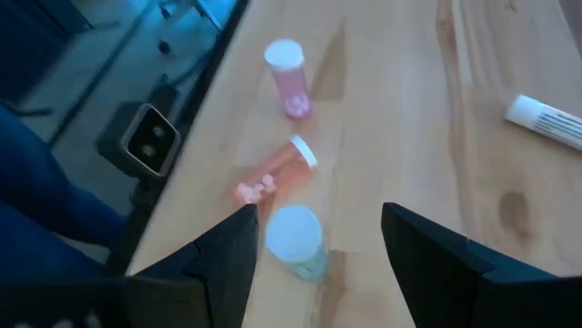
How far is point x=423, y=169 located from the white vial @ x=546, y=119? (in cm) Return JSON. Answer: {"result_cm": 8.4}
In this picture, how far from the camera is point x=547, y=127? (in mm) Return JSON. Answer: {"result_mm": 192}
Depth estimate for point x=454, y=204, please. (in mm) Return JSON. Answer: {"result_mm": 188}
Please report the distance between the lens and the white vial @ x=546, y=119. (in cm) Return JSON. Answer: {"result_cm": 19.2}
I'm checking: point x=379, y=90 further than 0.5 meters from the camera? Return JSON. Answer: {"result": false}
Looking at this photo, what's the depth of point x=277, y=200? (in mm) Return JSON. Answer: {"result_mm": 213}
